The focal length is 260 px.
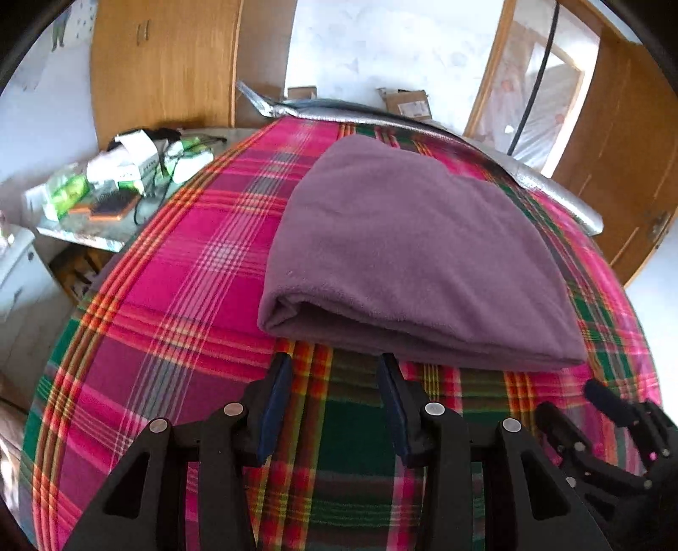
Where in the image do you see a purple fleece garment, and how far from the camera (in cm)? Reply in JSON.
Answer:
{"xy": [407, 250], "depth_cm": 11.9}

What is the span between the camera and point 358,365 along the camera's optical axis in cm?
13.2

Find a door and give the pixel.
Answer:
[627, 140]

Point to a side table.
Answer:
[102,237]

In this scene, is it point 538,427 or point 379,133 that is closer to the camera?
point 538,427

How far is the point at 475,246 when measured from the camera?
146 mm

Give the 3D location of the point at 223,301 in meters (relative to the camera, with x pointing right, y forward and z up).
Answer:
(-0.067, 0.144, -0.006)

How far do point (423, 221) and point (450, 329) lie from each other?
0.217 feet

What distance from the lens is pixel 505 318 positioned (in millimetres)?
115

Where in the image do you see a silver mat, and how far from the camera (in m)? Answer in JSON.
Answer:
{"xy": [547, 187], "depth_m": 0.407}

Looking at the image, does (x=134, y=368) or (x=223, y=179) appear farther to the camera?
(x=223, y=179)

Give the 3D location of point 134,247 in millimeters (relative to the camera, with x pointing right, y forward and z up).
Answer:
(-160, 159, 35)

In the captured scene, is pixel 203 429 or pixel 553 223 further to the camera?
pixel 553 223

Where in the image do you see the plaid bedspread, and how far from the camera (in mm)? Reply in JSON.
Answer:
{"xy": [178, 305], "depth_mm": 136}

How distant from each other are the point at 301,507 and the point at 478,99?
148.8 cm

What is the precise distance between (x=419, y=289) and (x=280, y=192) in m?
0.171

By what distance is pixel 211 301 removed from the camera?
0.142 m

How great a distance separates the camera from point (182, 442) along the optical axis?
63 millimetres

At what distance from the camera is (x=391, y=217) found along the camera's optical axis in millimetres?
135

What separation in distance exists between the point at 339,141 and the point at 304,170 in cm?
6.3

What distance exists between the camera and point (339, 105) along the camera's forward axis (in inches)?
17.08

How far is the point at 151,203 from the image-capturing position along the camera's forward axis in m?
0.387
